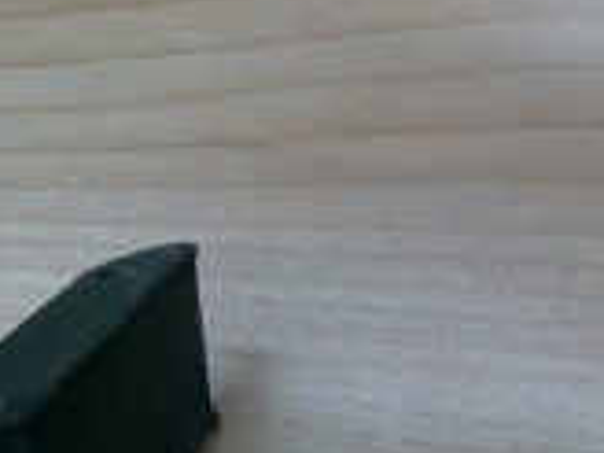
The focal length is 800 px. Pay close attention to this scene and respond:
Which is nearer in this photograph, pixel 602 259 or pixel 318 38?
pixel 602 259

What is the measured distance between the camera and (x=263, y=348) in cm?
10.9

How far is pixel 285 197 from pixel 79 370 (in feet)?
0.181

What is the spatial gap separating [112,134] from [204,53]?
20 mm

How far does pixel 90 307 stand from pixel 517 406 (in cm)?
5.3

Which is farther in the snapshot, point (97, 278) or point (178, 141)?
point (178, 141)

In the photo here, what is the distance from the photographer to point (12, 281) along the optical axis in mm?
121

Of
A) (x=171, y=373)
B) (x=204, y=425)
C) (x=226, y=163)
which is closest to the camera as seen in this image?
(x=171, y=373)

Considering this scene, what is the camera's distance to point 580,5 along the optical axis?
12.8cm

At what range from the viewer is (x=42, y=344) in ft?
0.238

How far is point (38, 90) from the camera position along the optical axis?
0.138m

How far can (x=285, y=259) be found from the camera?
4.54 inches

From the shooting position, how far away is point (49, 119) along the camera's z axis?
135 millimetres

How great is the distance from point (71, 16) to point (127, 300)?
81mm

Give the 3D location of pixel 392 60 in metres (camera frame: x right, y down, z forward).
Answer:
(0.015, -0.027, 0.129)

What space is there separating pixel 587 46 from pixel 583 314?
4.7 cm

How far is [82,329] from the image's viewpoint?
0.075 meters

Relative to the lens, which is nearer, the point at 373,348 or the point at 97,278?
the point at 97,278

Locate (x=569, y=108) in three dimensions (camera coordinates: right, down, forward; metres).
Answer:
(0.041, -0.018, 0.119)

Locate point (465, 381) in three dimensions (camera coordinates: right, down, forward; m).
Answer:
(0.021, 0.020, 0.102)

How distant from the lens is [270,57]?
13.3 cm

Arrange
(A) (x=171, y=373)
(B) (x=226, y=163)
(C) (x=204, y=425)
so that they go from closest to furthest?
(A) (x=171, y=373)
(C) (x=204, y=425)
(B) (x=226, y=163)
